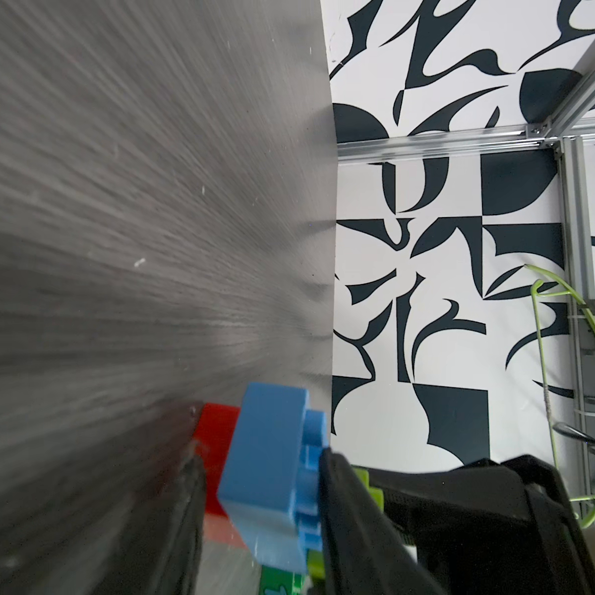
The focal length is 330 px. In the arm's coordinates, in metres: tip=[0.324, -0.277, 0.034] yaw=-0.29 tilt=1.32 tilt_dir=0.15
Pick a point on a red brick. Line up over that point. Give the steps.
Red brick: at (217, 443)
Where the gripper would land: (259, 474)
Offset right in the picture ≈ 0.009 m (measured parallel to the ground, though from here the point appears left of the landing spot)
Offset up in the picture ≈ 0.003 m
Picture right, in the arm's axes = (cos(yaw), sin(yaw)) = (cos(-0.29), sin(-0.29)) = (0.958, -0.286)
Picture up, in the arm's axes = (-sin(yaw), cos(yaw)) = (0.286, 0.958)
Move = offset right · picture right + offset up · picture up = 0.009 · (0.958, -0.286) + 0.003 · (0.286, 0.958) = (0.009, 0.000) m
New position = tip + move = (0.324, -0.277) + (0.009, 0.000) = (0.333, -0.277) m
Length of the move = √(0.009² + 0.000²) = 0.009 m
Lined up to begin with (within 0.02 m)? 0.009 < 0.02, so yes
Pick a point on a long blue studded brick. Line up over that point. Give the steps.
Long blue studded brick: at (265, 463)
Where the gripper would land: (259, 474)
Offset right in the picture ≈ -0.009 m
Offset up in the picture ≈ 0.009 m
Picture right, in the arm's axes = (cos(yaw), sin(yaw)) = (cos(-0.29), sin(-0.29)) = (0.958, -0.286)
Picture up, in the arm's axes = (-sin(yaw), cos(yaw)) = (0.286, 0.958)
Move = offset right · picture right + offset up · picture up = -0.009 · (0.958, -0.286) + 0.009 · (0.286, 0.958) = (-0.006, 0.011) m
New position = tip + move = (0.324, -0.277) + (-0.006, 0.011) = (0.318, -0.266) m
Length of the move = √((-0.006)² + 0.011²) = 0.013 m
Lined up to begin with (within 0.02 m)? 0.013 < 0.02, so yes
